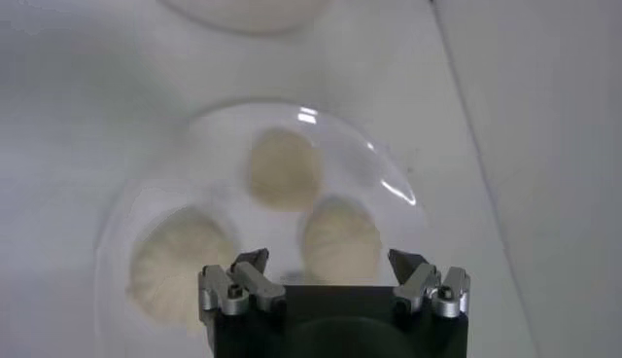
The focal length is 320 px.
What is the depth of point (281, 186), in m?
0.320
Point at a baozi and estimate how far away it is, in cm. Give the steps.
Location: (340, 238)
Edges: (301, 241), (381, 241)
Size in the image = 381 - 301 = 80 px
Actual size ≈ 8.7 cm
Distance = focal length × actual size / size in the image = 320 × 8.7 / 80 = 34.8 cm
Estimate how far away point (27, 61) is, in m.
0.281
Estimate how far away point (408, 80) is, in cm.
40.3
